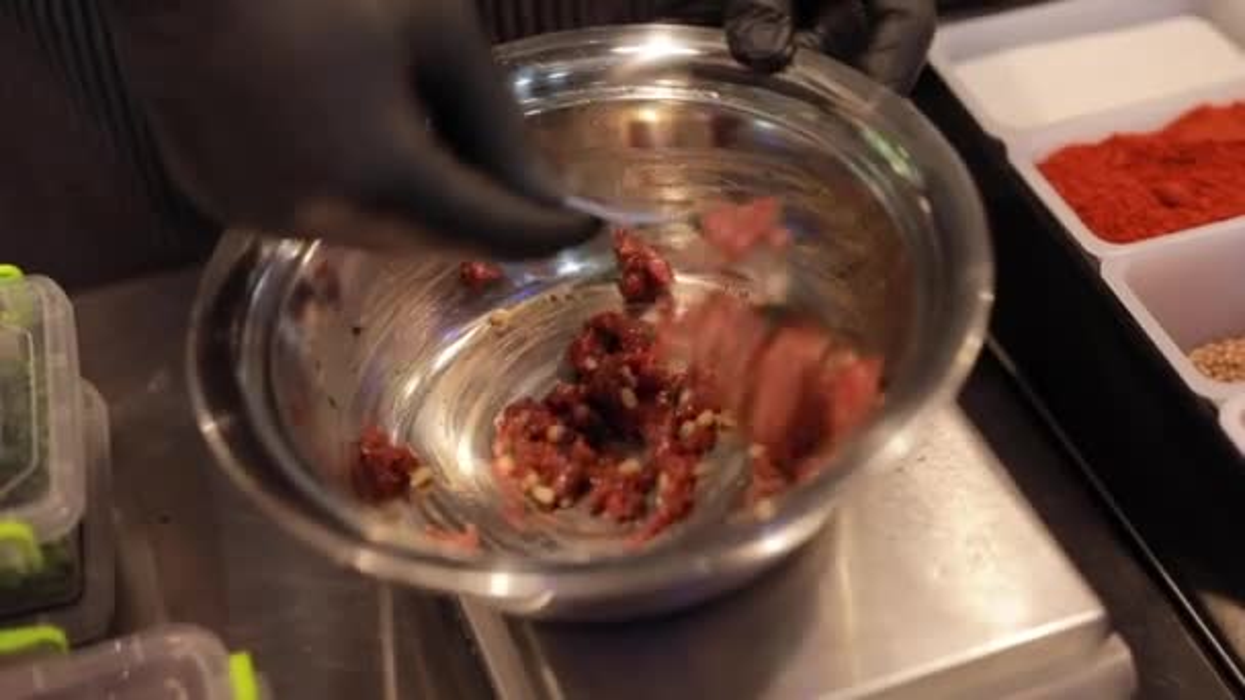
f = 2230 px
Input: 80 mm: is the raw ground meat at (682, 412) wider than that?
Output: Yep
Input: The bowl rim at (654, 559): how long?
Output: 256 mm
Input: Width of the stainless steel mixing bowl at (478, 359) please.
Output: 297 mm
